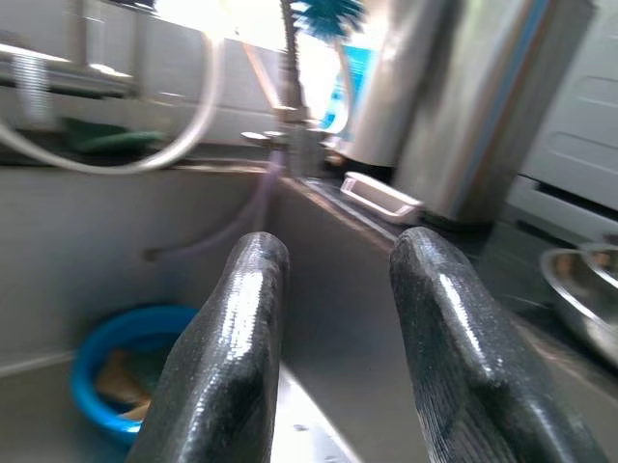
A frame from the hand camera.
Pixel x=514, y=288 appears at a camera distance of 0.295 metres.
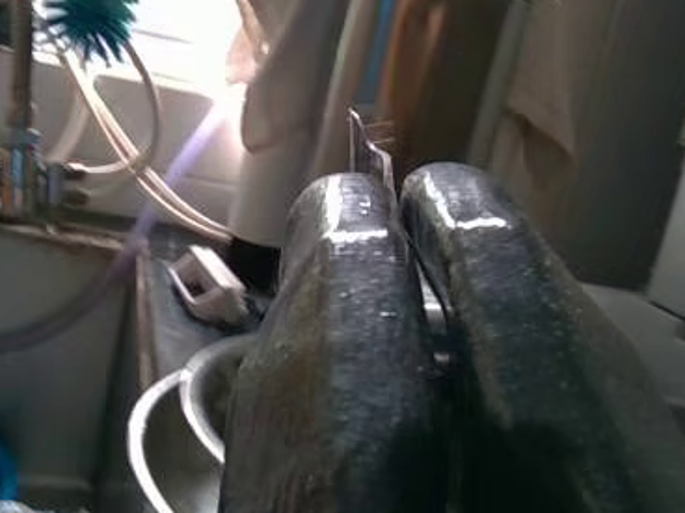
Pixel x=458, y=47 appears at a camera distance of 0.432 metres.
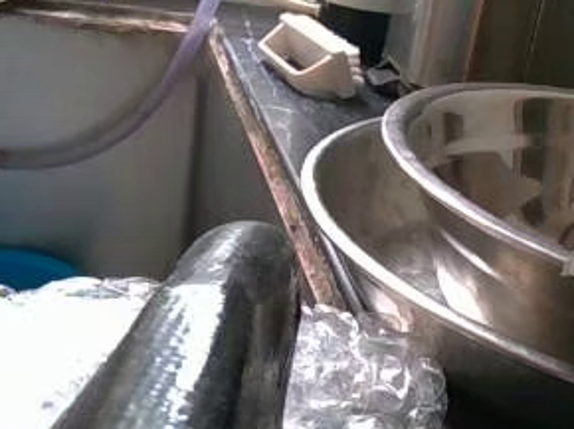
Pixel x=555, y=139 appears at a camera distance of 0.230 metres.
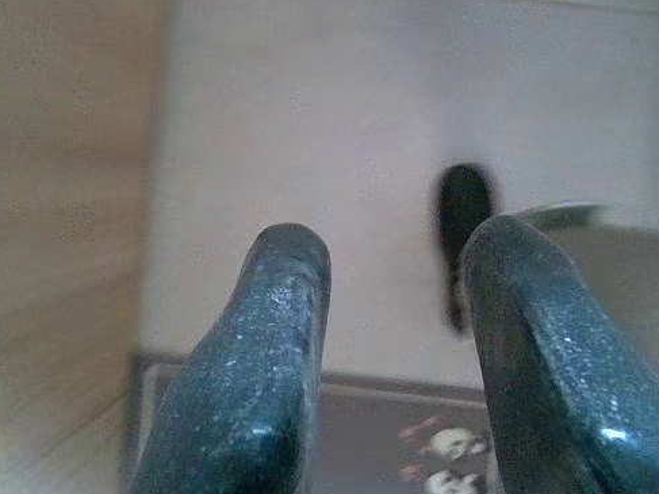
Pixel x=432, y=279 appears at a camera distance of 0.614 metres.
